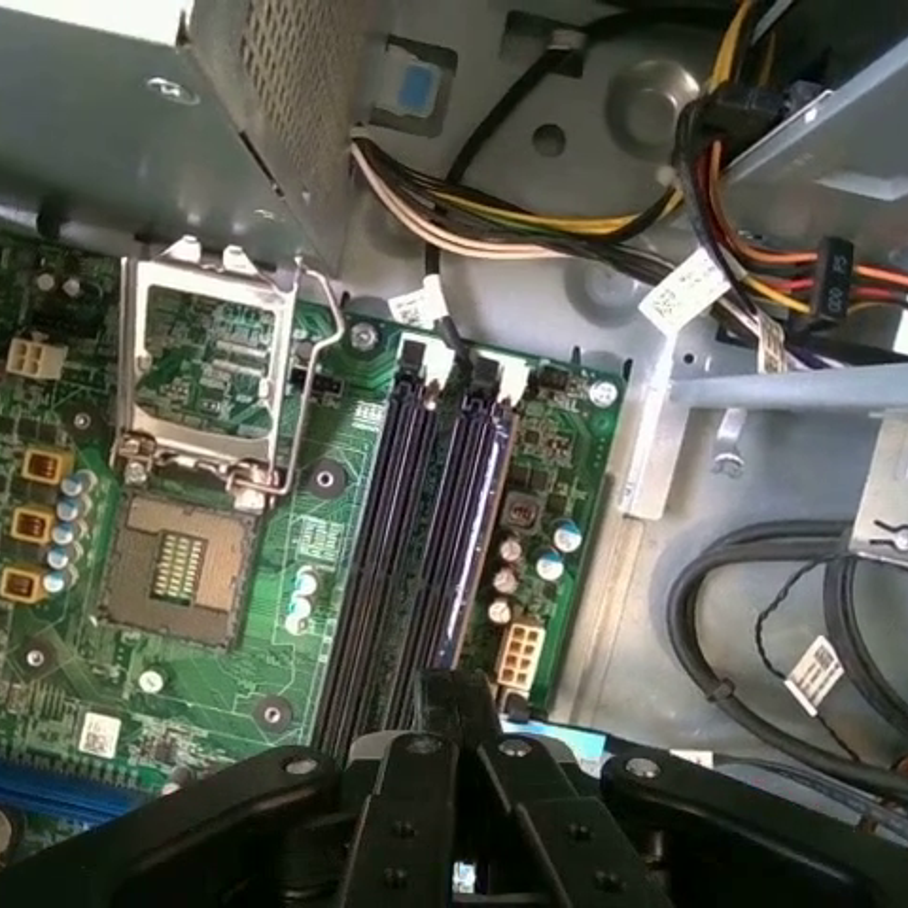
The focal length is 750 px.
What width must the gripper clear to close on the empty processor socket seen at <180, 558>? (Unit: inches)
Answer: ~1.6in
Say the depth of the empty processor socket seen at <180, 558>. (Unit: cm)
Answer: ~22.5cm
